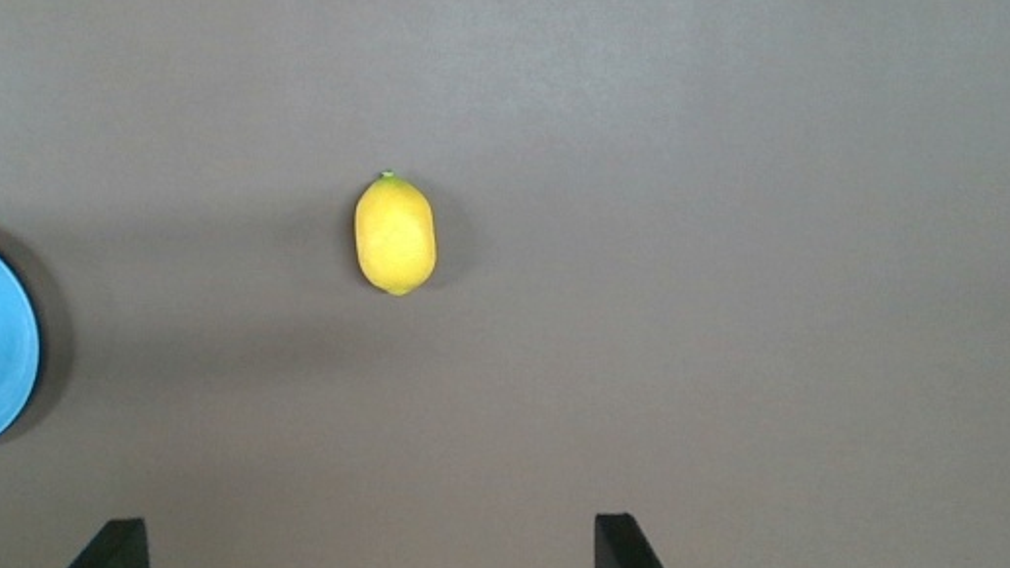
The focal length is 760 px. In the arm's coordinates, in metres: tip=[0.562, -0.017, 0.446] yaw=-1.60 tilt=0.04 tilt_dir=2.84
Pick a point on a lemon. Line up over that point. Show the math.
Lemon: at (394, 232)
Going straight down, the gripper lands at: (408, 249)
Offset right in the picture ~ -0.010 m
Offset up in the picture ~ 0.013 m
Picture right, in the arm's axes = (cos(yaw), sin(yaw)) = (cos(-1.60), sin(-1.60)) = (-0.029, -1.000)
Picture up, in the arm's axes = (-sin(yaw), cos(yaw)) = (1.000, -0.029)
Move = offset right * picture right + offset up * picture up = -0.010 * (-0.029, -1.000) + 0.013 * (1.000, -0.029) = (0.013, 0.010) m
Target = tip + move = (0.562, -0.017) + (0.013, 0.010) = (0.575, -0.007) m
Length of the move = sqrt(0.013**2 + 0.010**2) = 0.016 m
Lined up before the move (within 0.02 m)? 0.016 < 0.02, so yes
